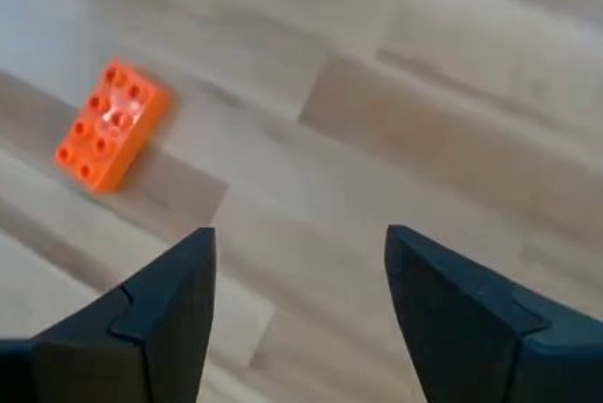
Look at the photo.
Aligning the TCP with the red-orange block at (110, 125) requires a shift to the left.
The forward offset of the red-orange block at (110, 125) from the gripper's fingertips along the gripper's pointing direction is 0.127 m.
